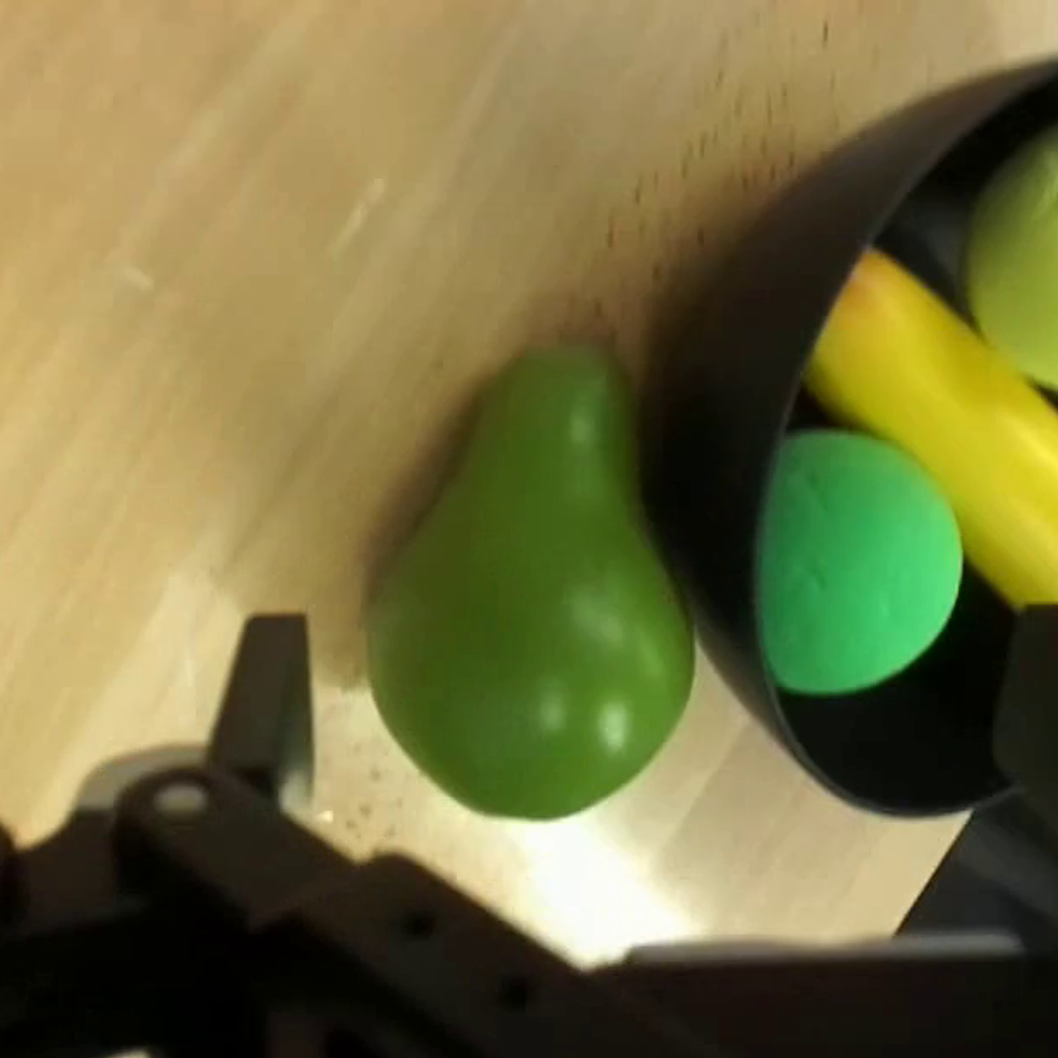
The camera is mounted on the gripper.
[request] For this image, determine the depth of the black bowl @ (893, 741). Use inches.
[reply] 11.8 inches
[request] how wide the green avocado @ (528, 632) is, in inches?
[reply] 2.4 inches
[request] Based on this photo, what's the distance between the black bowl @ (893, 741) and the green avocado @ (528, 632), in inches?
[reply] 4.3 inches
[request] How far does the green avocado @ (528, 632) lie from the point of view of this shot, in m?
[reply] 0.243 meters
